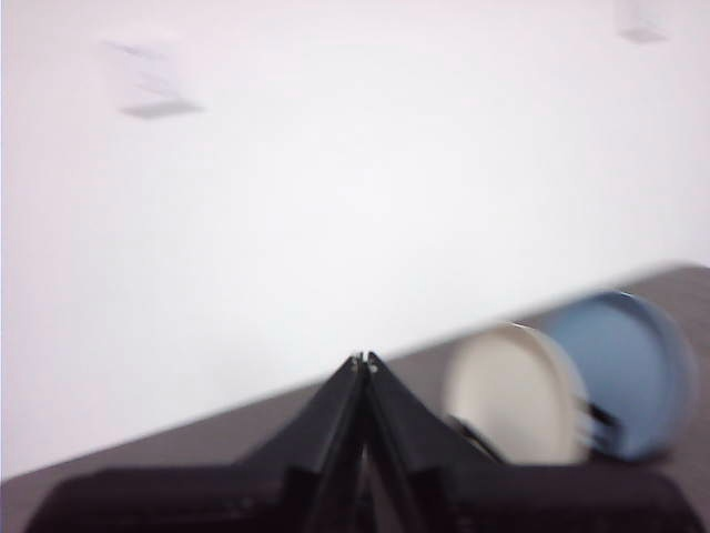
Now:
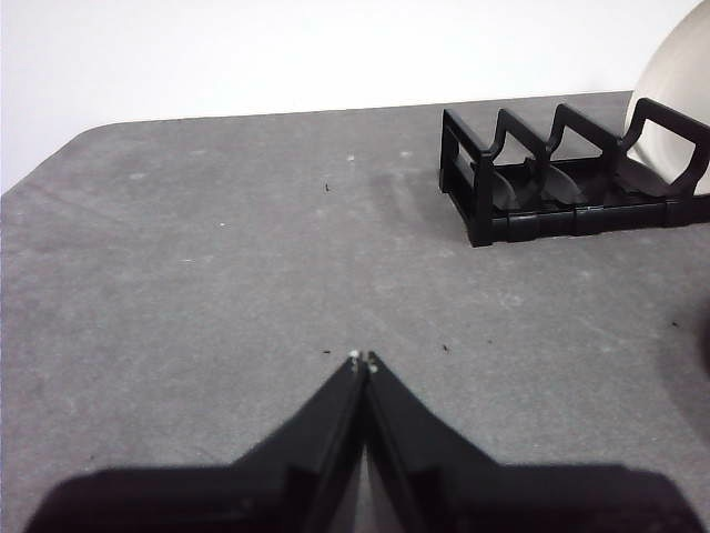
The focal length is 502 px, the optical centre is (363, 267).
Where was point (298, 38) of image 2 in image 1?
[168, 369]
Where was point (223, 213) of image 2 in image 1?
out of view
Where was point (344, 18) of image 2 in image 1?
[207, 345]
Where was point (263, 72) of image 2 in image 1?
[139, 404]
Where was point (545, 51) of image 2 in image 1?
[376, 326]
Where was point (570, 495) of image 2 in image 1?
on the gripper
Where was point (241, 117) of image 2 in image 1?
[122, 447]
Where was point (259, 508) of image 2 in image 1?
on the gripper
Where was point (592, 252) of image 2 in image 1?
out of view
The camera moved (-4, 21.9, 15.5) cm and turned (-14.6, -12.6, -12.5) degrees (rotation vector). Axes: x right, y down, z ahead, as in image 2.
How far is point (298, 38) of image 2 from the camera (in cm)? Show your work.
Match in image 1: (168, 369)
Lens distortion: small
Corrected for the turn = (168, 369) rotated by (14.6, 12.6, 12.5) degrees = (285, 208)
Shift in y = 208 - 38 = 170 px
Pixels from centre = 208 - 267 = -59 px
Depth = (focal length * move down - pixels from centre * move ahead) / shift = (502 * 21.9 - (-59) * 15.5) / 170 = (10993.8 - (-914.5)) / 170 = 11908.3 / 170 = 70.0 cm
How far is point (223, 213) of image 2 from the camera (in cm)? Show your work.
Match in image 1: out of view, so can't triangulate
Depth: about 47.9 cm
